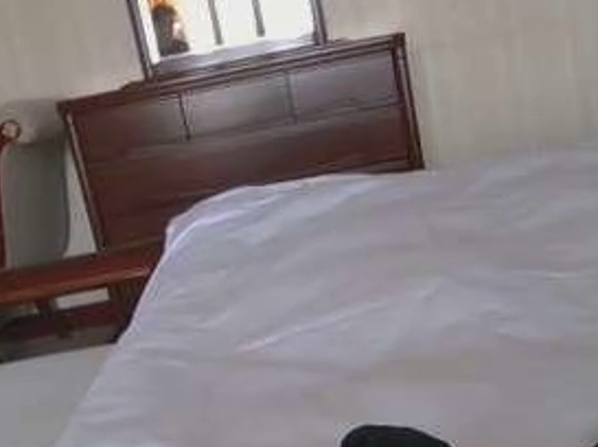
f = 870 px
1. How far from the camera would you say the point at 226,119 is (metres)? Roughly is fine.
around 2.90 m
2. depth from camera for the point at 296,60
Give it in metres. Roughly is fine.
around 2.87 m
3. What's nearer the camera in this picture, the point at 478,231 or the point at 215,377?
the point at 215,377
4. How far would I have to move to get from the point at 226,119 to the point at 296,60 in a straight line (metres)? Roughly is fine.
around 0.30 m
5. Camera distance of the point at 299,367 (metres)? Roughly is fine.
around 0.58 m
